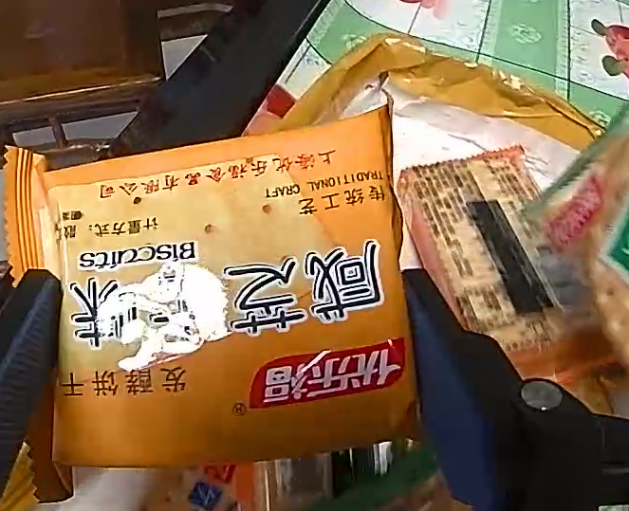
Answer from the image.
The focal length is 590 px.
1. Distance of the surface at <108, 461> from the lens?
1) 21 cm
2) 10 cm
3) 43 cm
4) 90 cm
2) 10 cm
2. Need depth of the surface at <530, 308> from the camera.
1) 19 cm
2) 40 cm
1) 19 cm
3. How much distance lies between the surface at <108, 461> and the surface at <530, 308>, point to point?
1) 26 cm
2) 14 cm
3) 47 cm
2) 14 cm
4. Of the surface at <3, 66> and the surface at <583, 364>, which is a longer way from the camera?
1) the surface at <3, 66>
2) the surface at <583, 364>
1) the surface at <3, 66>
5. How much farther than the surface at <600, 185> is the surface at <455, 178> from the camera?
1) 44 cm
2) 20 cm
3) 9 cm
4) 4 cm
3) 9 cm
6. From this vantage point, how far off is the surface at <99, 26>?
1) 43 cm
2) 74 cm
2) 74 cm
